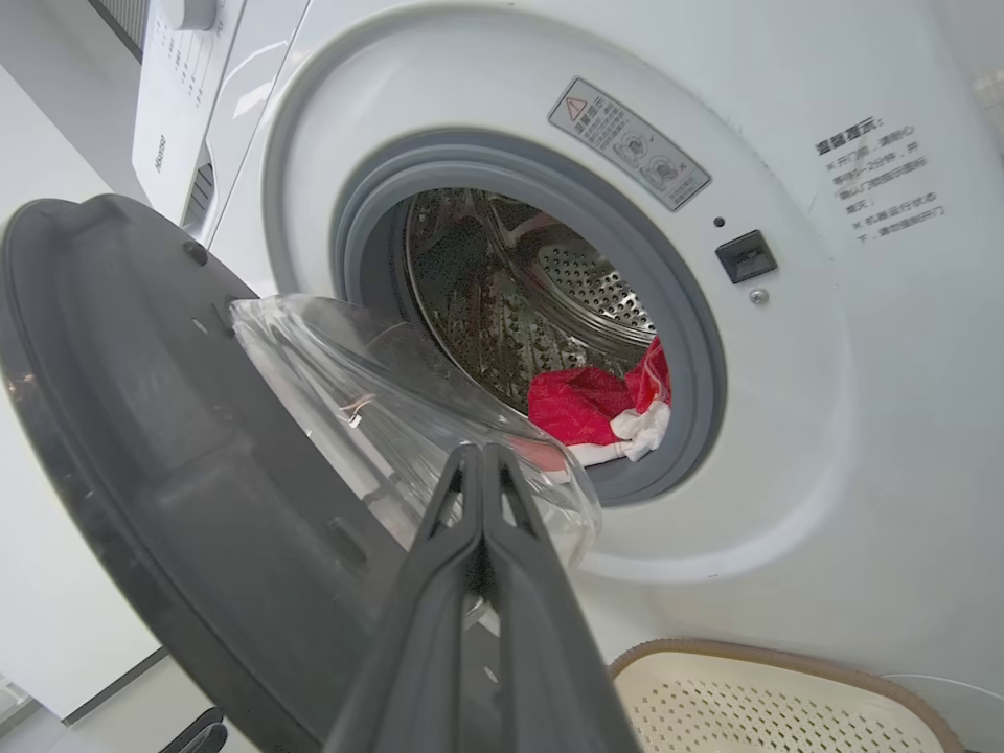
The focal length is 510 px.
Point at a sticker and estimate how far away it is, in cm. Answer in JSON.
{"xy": [588, 113], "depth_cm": 25.6}
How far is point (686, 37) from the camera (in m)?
0.200
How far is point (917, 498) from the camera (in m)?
0.265
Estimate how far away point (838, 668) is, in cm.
38.1
